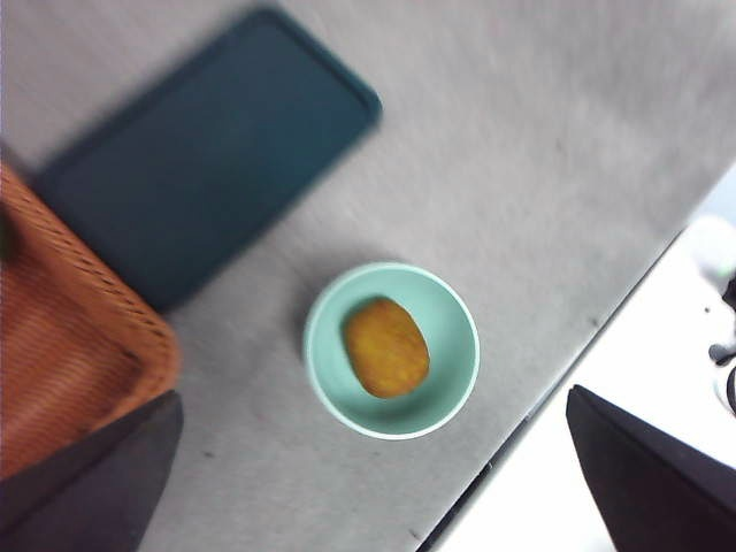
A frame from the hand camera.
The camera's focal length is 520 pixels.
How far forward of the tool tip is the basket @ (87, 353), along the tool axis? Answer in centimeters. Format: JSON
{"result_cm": 23.5}
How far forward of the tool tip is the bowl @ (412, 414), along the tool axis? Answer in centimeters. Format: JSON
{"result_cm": 20.9}
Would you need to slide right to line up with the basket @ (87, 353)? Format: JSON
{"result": false}
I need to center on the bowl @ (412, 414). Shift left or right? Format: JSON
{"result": "right"}
